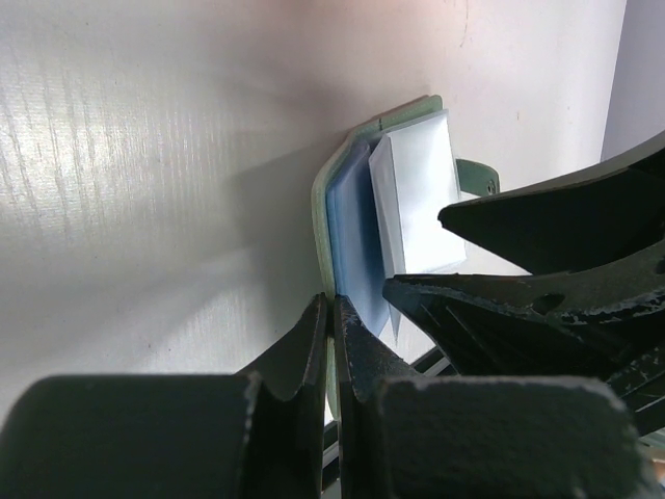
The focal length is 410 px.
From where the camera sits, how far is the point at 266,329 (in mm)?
173

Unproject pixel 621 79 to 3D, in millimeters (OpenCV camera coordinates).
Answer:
(439, -270, 618)

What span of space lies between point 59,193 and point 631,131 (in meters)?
0.769

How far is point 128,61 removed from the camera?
11.3 cm

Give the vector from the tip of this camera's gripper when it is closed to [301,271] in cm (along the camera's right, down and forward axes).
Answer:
(-1.3, -1.0, 3.3)

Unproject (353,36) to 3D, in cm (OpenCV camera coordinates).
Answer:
(0.8, -9.7, 17.9)

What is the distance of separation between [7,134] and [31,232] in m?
0.024

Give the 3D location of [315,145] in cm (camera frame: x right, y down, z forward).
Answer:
(-0.9, -4.7, 17.4)

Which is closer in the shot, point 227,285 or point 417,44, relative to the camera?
point 227,285

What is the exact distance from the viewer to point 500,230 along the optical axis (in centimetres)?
19.1

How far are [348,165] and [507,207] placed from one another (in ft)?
0.254

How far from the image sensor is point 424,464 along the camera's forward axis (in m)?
0.029

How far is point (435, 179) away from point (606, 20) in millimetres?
487

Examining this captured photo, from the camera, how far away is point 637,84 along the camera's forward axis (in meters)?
0.609

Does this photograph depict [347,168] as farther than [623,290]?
Yes

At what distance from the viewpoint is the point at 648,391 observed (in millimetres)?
98

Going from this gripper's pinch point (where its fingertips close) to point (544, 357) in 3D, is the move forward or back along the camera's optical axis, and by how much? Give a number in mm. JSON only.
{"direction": "back", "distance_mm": 24}

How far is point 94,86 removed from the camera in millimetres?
108

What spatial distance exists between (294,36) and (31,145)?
9.8 cm

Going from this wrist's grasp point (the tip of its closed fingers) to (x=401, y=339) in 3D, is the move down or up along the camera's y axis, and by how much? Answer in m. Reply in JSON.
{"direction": "down", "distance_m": 0.037}

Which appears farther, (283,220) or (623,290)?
(283,220)

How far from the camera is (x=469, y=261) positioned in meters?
0.322

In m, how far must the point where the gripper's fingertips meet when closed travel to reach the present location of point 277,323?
0.038

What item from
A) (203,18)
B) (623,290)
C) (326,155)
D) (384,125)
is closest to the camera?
(623,290)

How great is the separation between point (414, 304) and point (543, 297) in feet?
0.175

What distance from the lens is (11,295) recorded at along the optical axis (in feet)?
0.339

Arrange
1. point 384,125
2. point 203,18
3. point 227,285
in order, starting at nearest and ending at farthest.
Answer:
point 203,18
point 227,285
point 384,125
